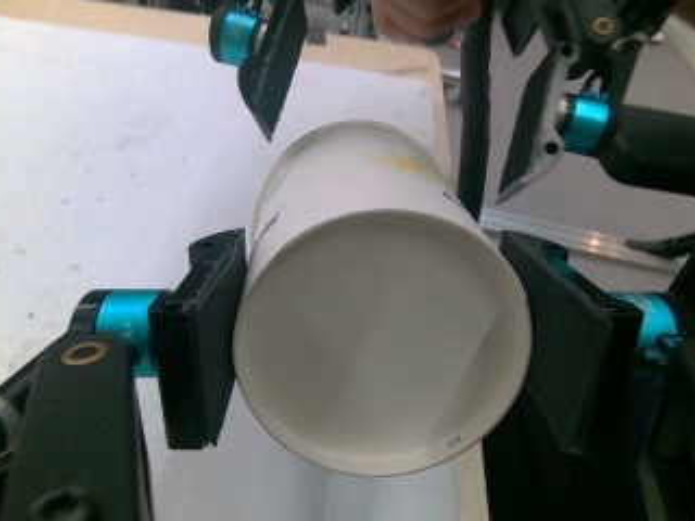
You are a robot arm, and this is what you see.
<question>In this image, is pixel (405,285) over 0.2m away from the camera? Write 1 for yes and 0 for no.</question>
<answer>0</answer>
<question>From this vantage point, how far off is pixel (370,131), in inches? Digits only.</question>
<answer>5.2</answer>
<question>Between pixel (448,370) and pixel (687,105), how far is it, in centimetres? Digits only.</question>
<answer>215.5</answer>
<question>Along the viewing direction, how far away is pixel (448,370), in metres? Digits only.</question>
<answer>0.086</answer>
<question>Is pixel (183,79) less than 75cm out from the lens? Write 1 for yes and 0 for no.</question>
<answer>1</answer>
